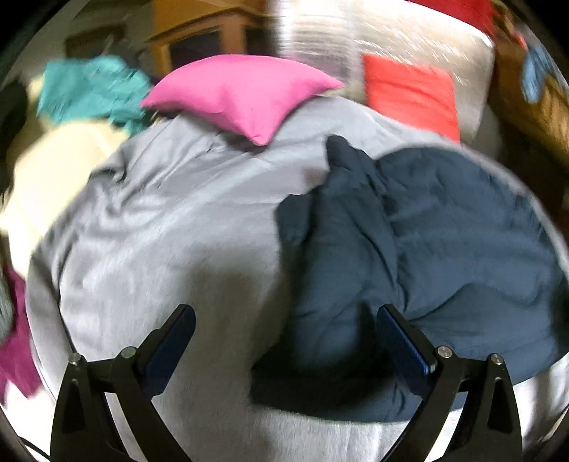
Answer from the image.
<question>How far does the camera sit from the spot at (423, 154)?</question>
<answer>0.230 meters.</answer>
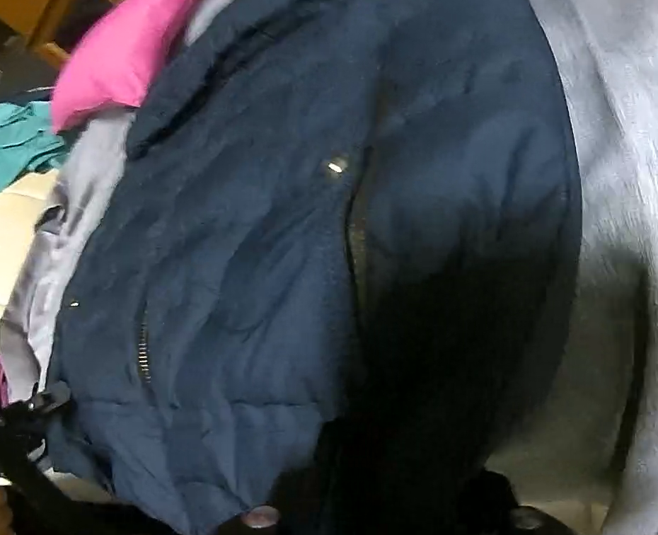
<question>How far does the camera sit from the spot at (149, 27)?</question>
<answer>0.639 meters.</answer>
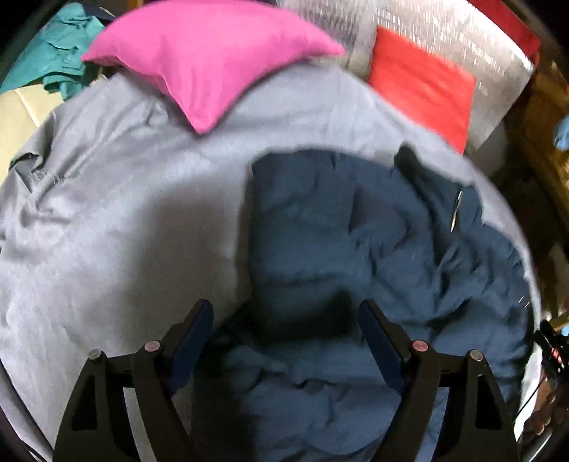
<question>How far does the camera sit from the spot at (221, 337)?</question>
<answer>0.138 meters.</answer>
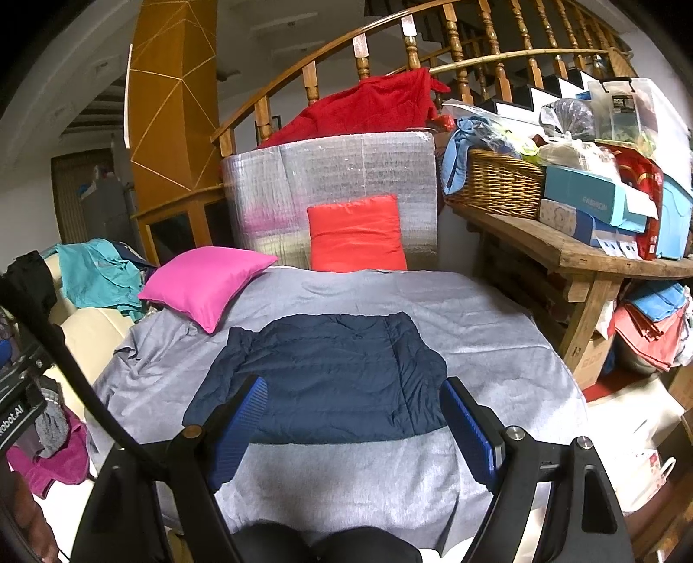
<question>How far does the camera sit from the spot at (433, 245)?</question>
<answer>1.253 meters.</answer>
